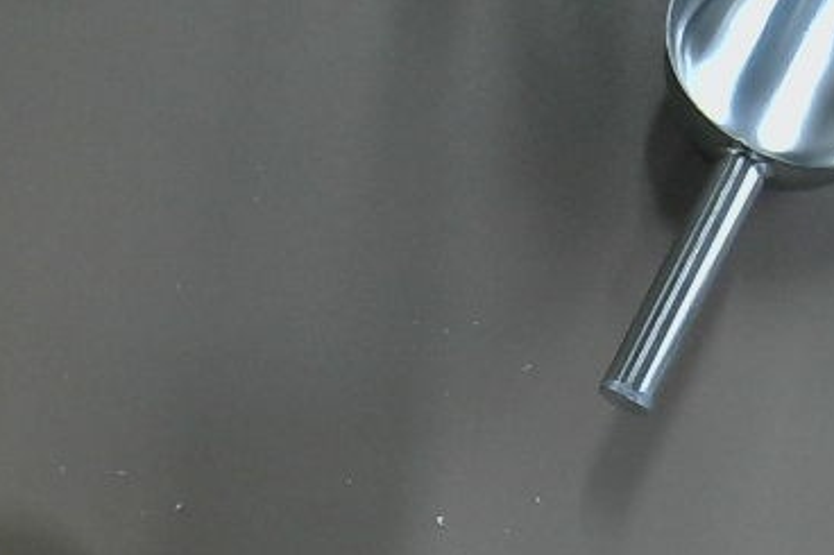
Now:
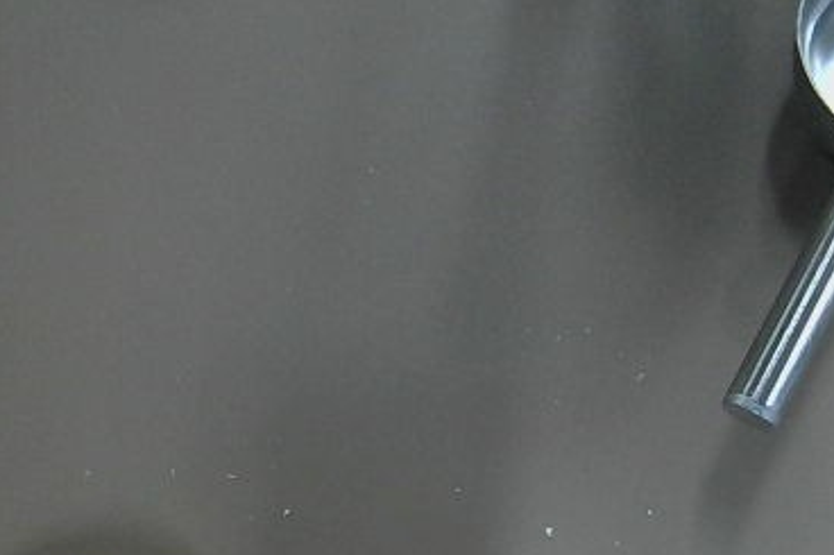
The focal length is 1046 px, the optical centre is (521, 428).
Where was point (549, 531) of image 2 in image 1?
[440, 519]
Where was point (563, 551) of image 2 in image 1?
[454, 539]
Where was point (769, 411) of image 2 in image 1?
[643, 396]
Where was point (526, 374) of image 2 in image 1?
[416, 367]
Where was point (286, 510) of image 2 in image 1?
[178, 505]
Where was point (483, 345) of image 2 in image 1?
[373, 338]
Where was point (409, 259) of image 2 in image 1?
[298, 254]
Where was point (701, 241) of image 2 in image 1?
[584, 235]
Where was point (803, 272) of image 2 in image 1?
[674, 262]
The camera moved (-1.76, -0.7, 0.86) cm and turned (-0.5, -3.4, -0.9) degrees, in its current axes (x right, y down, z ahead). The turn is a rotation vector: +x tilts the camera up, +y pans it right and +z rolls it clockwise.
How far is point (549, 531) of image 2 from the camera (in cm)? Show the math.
In image 1: (440, 519)
Lens distortion: small
Corrected for the turn = (440, 519) rotated by (0.5, 3.4, 0.9) degrees = (501, 509)
Parallax in x = 501 − 549 = -48 px
Pixels from centre = 501 − 521 = -20 px
Depth = (focal length × move right − pixels from centre × move ahead) ÷ parallax = (1046 × (-1.76) − (-20) × 0.86) ÷ (-48) = (-1840.96 − (-17.2)) ÷ (-48) = -1823.76 ÷ (-48) = 38.0 cm
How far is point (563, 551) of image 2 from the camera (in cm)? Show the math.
In image 1: (454, 539)
Lens distortion: small
Corrected for the turn = (454, 539) rotated by (0.5, 3.4, 0.9) degrees = (515, 529)
Parallax in x = 515 − 563 = -48 px
Pixels from centre = 515 − 521 = -6 px
Depth = (focal length × move right − pixels from centre × move ahead) ÷ parallax = (1046 × (-1.76) − (-6) × 0.86) ÷ (-48) = (-1840.96 − (-5.16)) ÷ (-48) = -1835.8 ÷ (-48) = 38.2 cm
